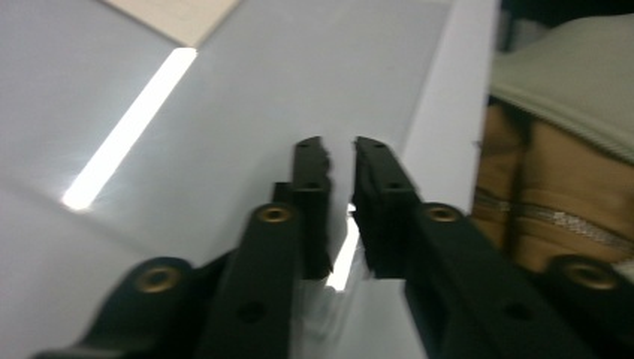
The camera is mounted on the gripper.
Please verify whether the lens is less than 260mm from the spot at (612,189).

yes

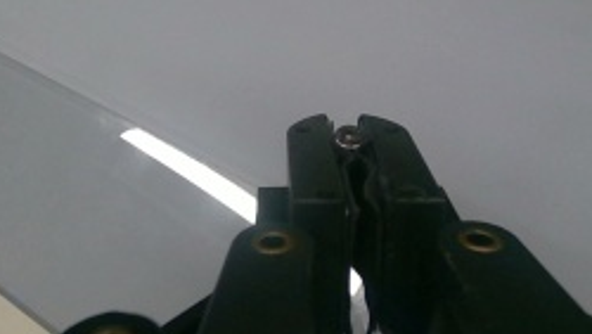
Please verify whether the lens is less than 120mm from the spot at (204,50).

no

